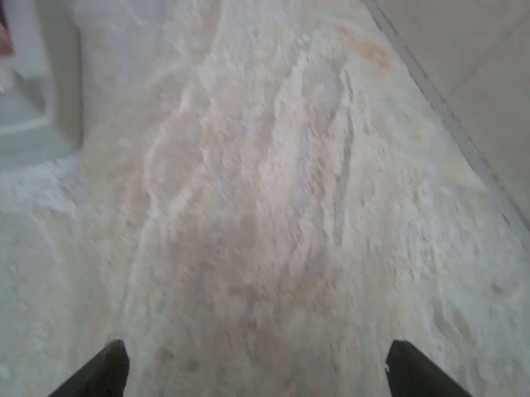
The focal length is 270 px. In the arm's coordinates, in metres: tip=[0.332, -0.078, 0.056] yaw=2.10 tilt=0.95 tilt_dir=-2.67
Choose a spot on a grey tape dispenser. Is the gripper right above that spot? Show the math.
Grey tape dispenser: at (10, 83)
Where the gripper would land: (251, 349)
Error right in the image: about -0.116 m
Error up in the image: about 0.099 m
Image right, in the arm's axes = (cos(yaw), sin(yaw)) = (cos(2.10), sin(2.10)) = (-0.505, 0.863)
Image up, in the arm's axes = (-sin(yaw), cos(yaw)) = (-0.863, -0.505)
Move = error right * image right + error up * image up = -0.116 * (-0.505, 0.863) + 0.099 * (-0.863, -0.505) = (-0.027, -0.150) m
Goal = tip + move = (0.332, -0.078) + (-0.027, -0.150) = (0.305, -0.228) m
Distance to move = sqrt((-0.027)^2 + (-0.150)^2) = 0.152 m
Lined up (within 0.02 m)? 0.152 >= 0.02, so no
